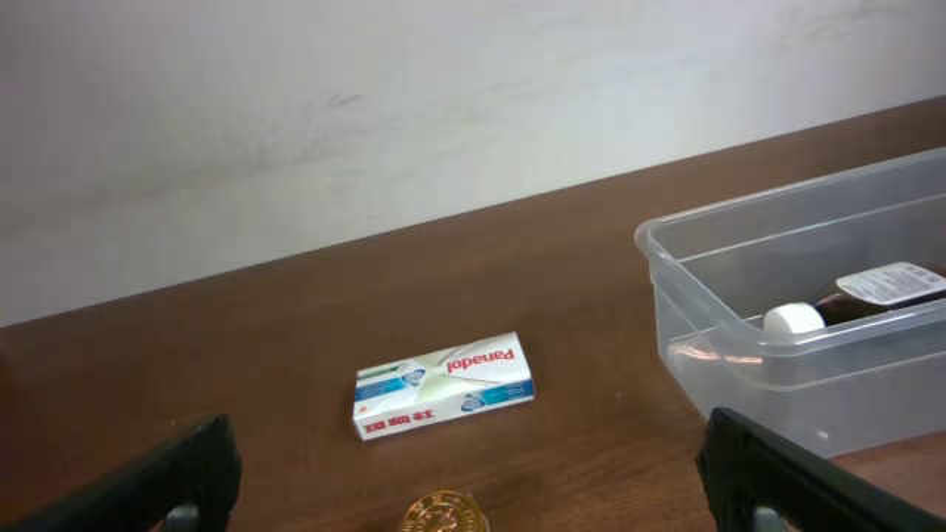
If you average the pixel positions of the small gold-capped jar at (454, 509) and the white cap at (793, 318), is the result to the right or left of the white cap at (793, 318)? left
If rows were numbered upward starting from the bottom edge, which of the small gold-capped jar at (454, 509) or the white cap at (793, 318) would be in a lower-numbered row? the small gold-capped jar
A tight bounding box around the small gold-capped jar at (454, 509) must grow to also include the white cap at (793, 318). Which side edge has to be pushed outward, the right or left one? right
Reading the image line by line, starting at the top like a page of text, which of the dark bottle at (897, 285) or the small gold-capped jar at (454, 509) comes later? the small gold-capped jar
